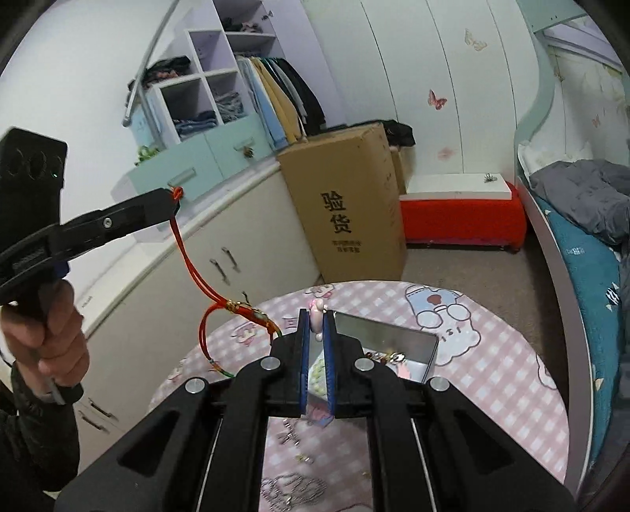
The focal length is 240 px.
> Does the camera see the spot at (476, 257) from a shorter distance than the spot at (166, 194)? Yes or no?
No.
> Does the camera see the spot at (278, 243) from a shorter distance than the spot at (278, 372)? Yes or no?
No.
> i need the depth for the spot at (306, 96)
Approximately 1.243 meters.
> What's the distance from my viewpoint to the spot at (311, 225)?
Approximately 1.231 meters.
